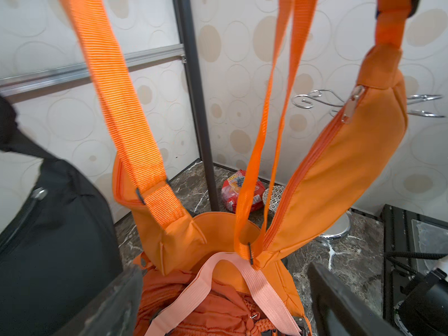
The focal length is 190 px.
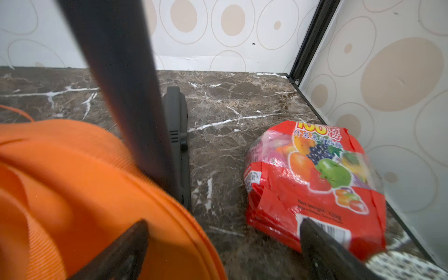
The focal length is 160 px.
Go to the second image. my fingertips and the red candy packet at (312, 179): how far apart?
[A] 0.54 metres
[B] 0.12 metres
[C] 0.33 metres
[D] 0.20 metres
[B] 0.12 metres
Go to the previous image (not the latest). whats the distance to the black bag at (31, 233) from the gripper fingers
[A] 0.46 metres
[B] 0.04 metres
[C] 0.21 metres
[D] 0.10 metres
[C] 0.21 metres
